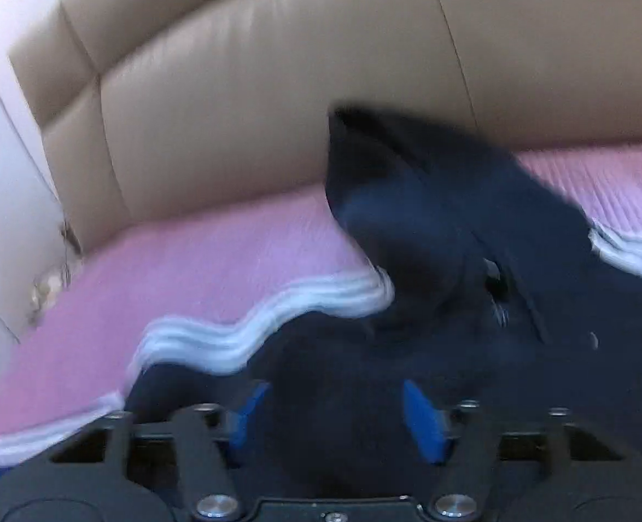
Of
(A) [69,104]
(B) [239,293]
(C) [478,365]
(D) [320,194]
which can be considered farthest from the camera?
(A) [69,104]

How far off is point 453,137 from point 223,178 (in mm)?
392

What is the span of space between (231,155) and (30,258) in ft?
3.400

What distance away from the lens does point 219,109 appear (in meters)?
0.616

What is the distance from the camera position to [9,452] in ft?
1.183

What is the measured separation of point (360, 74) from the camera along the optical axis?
1.651 feet

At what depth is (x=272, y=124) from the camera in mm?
590

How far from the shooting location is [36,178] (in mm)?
1195

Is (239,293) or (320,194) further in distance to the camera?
(320,194)

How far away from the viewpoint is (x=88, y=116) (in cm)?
75.3

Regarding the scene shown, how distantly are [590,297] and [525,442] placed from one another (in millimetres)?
192

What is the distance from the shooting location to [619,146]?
0.404 meters

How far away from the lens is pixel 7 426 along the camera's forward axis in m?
0.430

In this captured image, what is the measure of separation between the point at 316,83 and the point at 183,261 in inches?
13.23

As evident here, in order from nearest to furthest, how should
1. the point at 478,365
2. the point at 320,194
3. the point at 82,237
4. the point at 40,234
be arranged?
1. the point at 478,365
2. the point at 320,194
3. the point at 82,237
4. the point at 40,234

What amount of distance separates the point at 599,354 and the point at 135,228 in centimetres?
88.5

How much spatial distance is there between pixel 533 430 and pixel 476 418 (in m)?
0.014

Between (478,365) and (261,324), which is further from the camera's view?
(261,324)

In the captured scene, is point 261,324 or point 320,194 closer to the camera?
point 261,324

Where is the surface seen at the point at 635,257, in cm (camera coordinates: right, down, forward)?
(24.0, -0.7, 24.5)

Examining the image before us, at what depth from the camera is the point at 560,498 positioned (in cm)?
4.9

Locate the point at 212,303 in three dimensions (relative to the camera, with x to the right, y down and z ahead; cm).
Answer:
(-13.4, 5.1, 49.0)

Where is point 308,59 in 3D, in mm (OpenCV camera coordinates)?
(-21, -283, 523)
